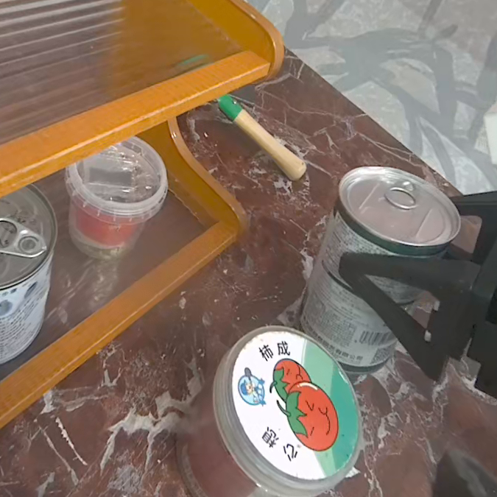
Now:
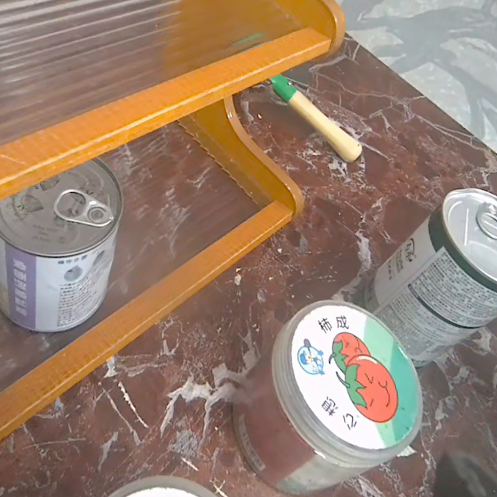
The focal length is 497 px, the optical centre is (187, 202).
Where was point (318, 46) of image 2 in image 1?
[257, 69]
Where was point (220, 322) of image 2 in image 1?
[164, 348]
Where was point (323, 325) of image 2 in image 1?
[264, 352]
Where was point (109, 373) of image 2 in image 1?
[46, 409]
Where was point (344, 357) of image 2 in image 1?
[285, 385]
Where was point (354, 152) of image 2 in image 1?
[299, 170]
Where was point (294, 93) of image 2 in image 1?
[240, 111]
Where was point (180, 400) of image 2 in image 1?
[121, 433]
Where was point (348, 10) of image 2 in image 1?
[291, 31]
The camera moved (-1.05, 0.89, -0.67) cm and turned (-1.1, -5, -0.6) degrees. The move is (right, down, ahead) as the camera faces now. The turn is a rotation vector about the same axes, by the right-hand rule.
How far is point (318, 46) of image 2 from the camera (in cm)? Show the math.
Match in image 1: (257, 69)
Lens distortion: small, but non-square pixels can throw off triangulation
Estimated depth ≈ 32.6 cm
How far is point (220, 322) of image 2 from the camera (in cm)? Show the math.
Match in image 1: (164, 348)
Lens distortion: small, but non-square pixels can throw off triangulation
Estimated depth ≈ 37.0 cm
